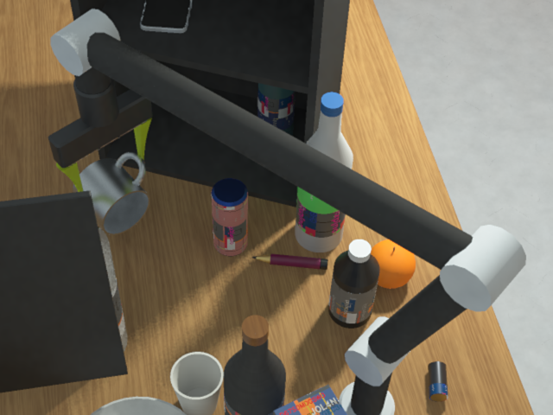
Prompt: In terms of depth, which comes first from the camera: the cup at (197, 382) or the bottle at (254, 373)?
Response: I'd say the bottle.

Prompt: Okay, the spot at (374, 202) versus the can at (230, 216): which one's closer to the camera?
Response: The spot at (374, 202) is closest.

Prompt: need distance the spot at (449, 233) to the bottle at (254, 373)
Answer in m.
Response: Roughly 0.31 m.

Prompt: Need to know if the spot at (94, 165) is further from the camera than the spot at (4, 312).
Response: Yep

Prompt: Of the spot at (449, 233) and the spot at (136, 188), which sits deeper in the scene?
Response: That's the spot at (136, 188).

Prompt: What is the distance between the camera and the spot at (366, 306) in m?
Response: Around 1.37 m.

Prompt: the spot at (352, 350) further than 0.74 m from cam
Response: Yep

